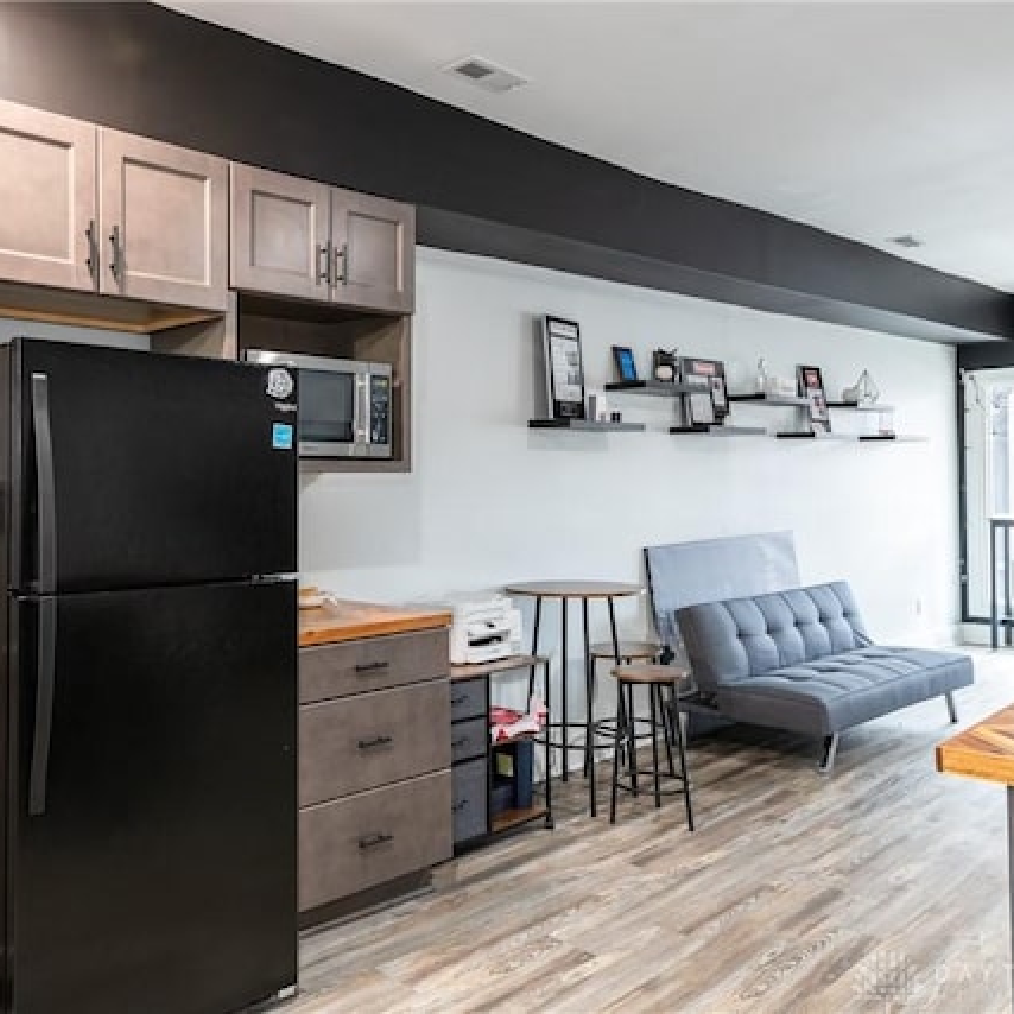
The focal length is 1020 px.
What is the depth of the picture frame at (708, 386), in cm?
558.2
